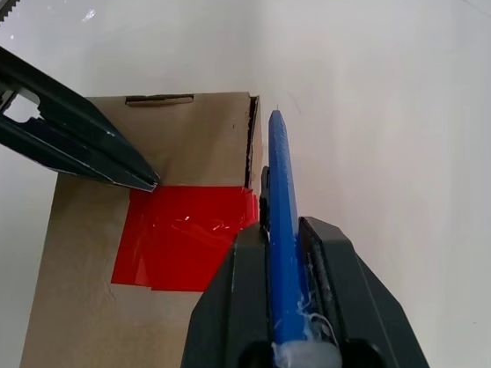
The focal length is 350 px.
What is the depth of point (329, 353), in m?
0.057
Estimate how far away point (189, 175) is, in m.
0.153
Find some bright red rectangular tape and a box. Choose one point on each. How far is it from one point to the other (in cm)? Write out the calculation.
Bright red rectangular tape: at (181, 229), depth: about 14.6 cm
Box: at (103, 351), depth: about 13.6 cm
Offset across the image: about 5.6 cm
Depth offset = 14.6 - 13.6 = 1.0 cm
Distance = sqrt(offset across the image^2 + depth offset^2) = sqrt(5.6^2 + 1.0^2) = 5.7 cm
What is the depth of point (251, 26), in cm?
24.2
